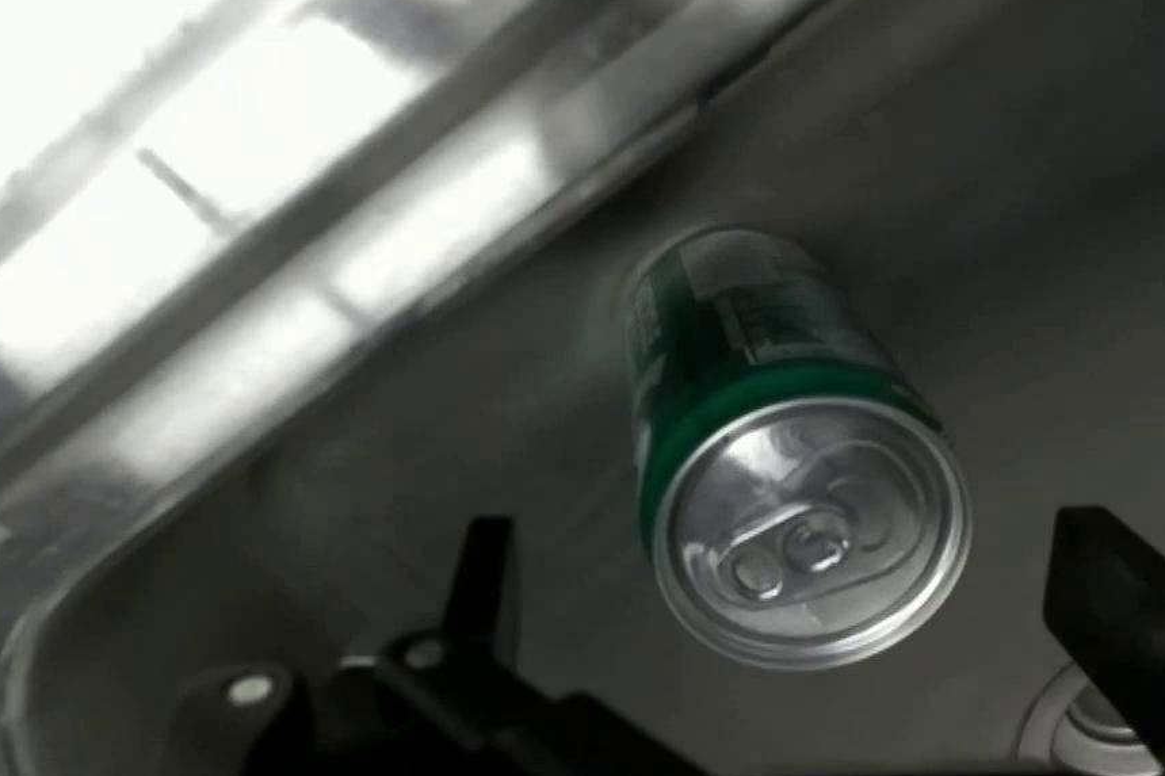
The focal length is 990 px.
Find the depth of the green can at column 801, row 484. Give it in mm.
~163 mm
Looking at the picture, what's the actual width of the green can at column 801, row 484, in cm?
~4.9 cm
